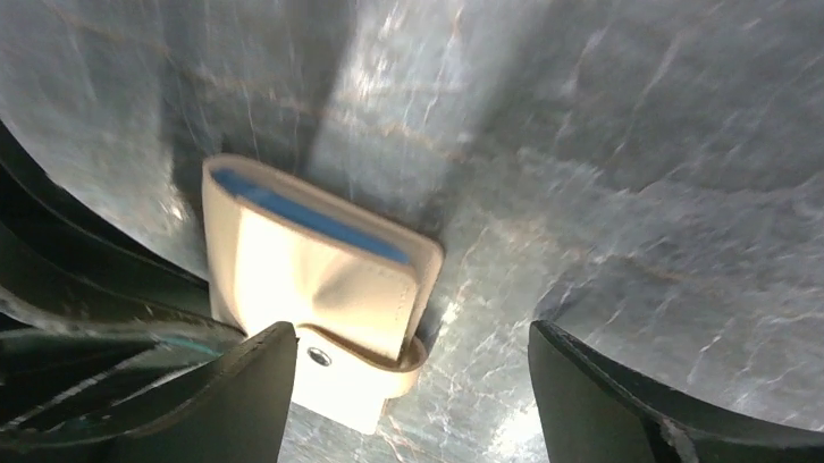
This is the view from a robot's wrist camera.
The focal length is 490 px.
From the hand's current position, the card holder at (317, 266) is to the left.
